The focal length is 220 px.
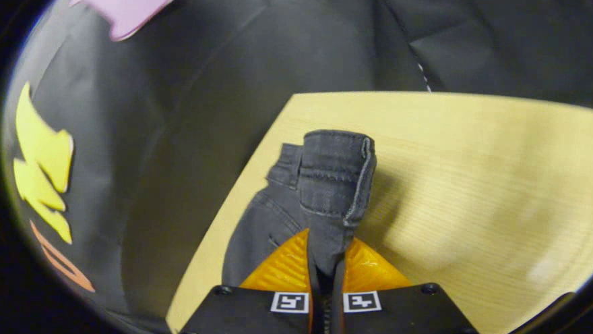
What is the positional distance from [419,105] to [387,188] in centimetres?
9.7

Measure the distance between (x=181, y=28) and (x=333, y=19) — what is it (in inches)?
13.45

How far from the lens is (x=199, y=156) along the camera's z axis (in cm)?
40.4

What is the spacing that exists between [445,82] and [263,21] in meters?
0.594

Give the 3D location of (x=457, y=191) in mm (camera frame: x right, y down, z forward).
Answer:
(108, 22, 116)

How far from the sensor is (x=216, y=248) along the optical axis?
380 millimetres

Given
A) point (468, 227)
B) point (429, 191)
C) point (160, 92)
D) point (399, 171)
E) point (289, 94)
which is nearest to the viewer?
point (468, 227)

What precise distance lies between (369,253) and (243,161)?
0.388 m

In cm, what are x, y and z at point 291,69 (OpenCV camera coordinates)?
(-1.6, -24.1, 42.8)

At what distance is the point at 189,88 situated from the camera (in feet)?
1.122

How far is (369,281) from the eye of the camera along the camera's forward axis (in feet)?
0.277

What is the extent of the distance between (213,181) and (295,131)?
0.222m

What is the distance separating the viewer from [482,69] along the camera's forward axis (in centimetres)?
40.6

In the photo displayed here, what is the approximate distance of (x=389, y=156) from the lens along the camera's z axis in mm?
179

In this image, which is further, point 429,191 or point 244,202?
point 244,202

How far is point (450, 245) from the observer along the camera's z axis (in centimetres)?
10.5

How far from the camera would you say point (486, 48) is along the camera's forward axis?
341 mm

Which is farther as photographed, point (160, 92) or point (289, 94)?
point (289, 94)

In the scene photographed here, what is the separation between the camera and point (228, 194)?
0.464 meters

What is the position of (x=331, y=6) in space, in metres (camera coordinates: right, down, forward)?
(0.069, -0.428, 0.373)

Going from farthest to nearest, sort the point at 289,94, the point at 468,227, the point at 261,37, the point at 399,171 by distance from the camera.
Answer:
1. the point at 289,94
2. the point at 261,37
3. the point at 399,171
4. the point at 468,227

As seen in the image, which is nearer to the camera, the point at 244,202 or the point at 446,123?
the point at 446,123

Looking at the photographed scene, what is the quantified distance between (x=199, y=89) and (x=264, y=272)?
14.86 inches
